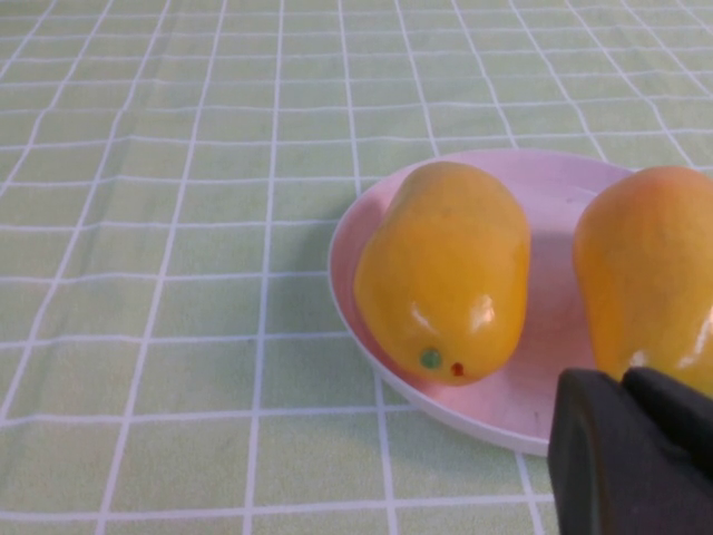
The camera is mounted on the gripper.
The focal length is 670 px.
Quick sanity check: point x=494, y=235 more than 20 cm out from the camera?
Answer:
yes
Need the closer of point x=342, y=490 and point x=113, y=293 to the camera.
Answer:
point x=342, y=490
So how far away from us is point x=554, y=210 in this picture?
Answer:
34.7 cm
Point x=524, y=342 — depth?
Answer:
28.2 cm
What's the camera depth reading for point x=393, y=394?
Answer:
26.5 cm
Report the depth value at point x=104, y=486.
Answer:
23.5 cm
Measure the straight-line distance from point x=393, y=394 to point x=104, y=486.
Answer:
10.9 cm
